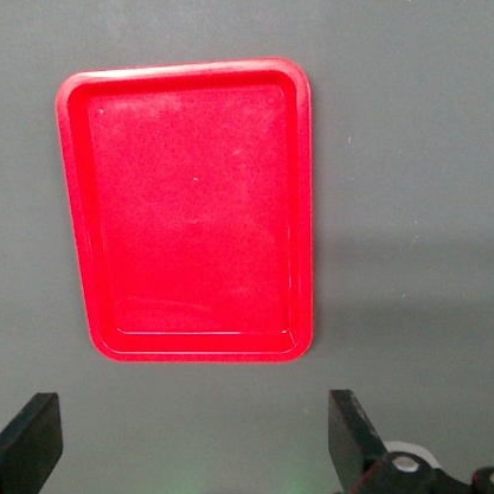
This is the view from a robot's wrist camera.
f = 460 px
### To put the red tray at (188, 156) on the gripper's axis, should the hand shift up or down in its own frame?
up

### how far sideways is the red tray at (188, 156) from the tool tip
left by 1.2 inches

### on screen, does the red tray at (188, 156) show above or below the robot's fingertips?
above

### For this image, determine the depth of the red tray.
19.9 inches

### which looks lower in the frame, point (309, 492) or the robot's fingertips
point (309, 492)

